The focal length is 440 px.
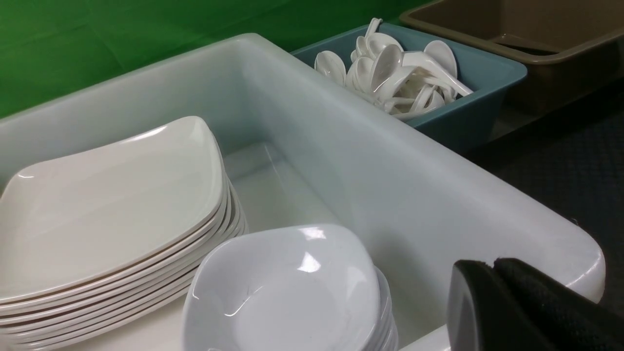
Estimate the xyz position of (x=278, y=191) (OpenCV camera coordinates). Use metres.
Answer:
(-0.043, 0.012, 0.528)

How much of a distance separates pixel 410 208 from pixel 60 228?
0.345m

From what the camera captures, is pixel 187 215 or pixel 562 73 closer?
pixel 187 215

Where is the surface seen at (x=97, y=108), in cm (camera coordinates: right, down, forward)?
(-26.0, -8.7, 53.1)

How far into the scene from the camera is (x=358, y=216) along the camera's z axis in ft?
1.331

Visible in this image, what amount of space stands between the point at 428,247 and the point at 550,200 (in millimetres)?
192

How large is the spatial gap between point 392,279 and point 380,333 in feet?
0.396

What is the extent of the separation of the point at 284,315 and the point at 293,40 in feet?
1.551

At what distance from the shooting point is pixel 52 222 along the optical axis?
450mm

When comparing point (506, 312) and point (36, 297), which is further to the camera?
point (36, 297)

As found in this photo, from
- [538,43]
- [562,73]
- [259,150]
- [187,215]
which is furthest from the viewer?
[538,43]

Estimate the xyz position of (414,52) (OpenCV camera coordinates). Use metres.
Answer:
(0.126, -0.160, 0.549)

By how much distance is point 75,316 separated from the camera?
0.358 meters

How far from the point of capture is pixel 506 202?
0.768 ft

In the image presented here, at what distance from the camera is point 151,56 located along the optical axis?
57.6 cm

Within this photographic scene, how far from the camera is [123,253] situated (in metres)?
0.379

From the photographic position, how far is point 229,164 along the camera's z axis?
602 millimetres

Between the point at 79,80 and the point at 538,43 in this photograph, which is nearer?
the point at 79,80

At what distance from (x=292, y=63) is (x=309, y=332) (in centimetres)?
28.6

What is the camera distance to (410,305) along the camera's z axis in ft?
1.180

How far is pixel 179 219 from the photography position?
0.402 m

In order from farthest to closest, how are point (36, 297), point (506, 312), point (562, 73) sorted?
point (562, 73)
point (36, 297)
point (506, 312)

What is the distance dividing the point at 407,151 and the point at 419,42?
362mm
